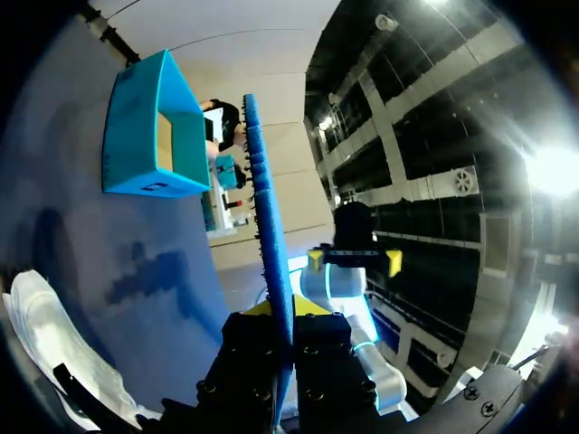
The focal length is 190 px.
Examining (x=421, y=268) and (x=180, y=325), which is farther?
(x=421, y=268)

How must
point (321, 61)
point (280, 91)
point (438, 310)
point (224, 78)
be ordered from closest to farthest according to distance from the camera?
point (224, 78)
point (280, 91)
point (438, 310)
point (321, 61)

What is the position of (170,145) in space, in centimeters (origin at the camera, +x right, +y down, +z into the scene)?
(-42.2, -27.6, 55.6)

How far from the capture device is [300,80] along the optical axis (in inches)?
78.86

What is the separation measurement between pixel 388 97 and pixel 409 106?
0.787m

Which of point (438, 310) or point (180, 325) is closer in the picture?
point (180, 325)

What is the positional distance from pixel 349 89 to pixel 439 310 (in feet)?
20.533

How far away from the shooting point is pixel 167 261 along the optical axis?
0.459 meters

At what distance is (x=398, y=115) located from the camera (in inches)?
125.32

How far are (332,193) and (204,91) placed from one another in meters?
5.339

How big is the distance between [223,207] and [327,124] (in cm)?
544.0

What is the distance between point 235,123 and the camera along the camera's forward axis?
1.602 meters

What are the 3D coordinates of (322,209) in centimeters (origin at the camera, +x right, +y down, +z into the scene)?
(44.0, -15.5, 239.6)

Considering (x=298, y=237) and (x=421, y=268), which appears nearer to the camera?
(x=298, y=237)

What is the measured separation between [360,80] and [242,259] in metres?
4.938

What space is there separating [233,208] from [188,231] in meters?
1.435

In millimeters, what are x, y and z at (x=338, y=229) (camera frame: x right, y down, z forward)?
(89, 13, 324)

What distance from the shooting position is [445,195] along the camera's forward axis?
107.64 inches

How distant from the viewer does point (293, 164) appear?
2507 millimetres

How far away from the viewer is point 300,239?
2.232m

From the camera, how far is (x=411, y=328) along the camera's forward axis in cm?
398.9

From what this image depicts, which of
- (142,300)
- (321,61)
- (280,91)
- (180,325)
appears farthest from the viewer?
(321,61)

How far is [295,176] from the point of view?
8.083 ft
